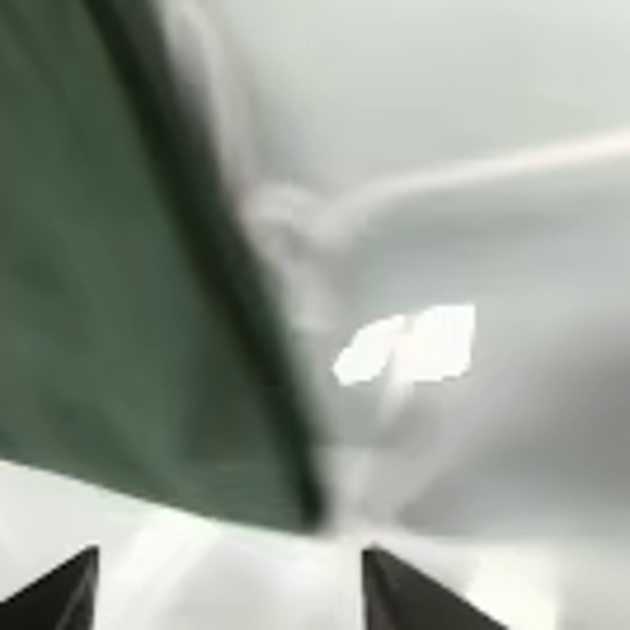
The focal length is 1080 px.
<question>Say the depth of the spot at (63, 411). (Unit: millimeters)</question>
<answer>208 mm</answer>
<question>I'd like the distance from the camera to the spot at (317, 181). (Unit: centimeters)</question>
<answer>14.3 cm</answer>
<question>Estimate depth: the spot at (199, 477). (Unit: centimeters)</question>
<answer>20.0 cm</answer>
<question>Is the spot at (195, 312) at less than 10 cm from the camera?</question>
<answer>no</answer>
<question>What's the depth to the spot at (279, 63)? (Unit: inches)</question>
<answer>5.3 in</answer>
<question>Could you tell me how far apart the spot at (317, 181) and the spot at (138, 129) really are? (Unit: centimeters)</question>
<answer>2.8 cm</answer>
